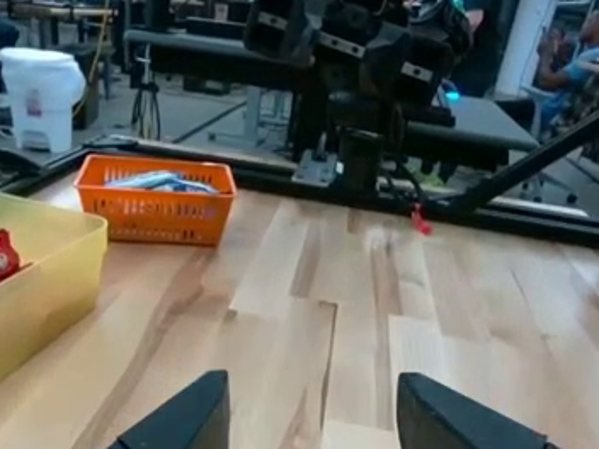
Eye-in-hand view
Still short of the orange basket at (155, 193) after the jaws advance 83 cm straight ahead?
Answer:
No
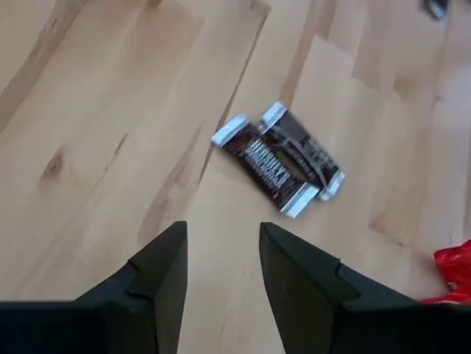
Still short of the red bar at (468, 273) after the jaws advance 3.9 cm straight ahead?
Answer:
Yes
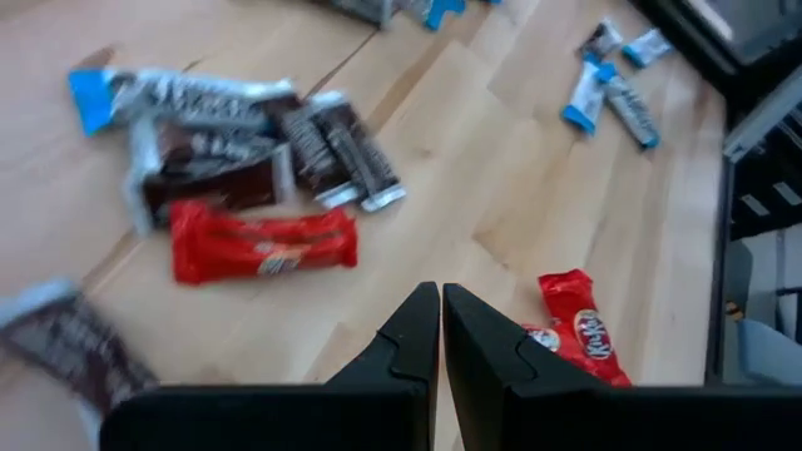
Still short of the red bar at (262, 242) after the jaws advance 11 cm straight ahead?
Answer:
No
